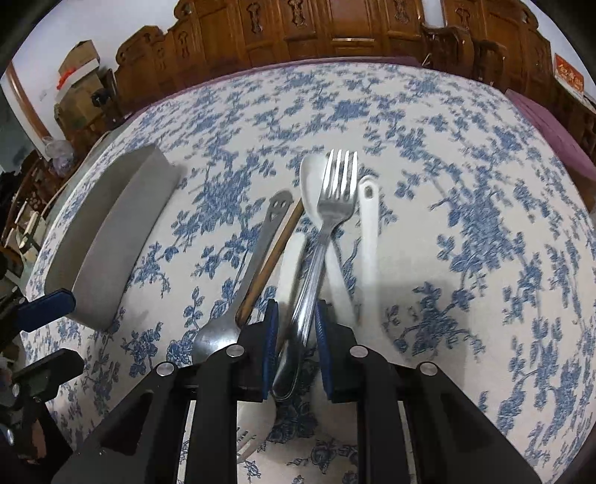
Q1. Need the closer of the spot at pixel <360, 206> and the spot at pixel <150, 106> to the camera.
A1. spot at pixel <360, 206>

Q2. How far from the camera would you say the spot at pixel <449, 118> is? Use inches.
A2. 8.4

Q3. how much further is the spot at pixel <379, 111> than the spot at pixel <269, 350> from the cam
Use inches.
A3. 6.1

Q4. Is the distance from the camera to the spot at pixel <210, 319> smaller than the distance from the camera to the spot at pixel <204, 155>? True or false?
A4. True

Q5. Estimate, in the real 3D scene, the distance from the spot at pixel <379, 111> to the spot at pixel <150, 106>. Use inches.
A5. 63.5

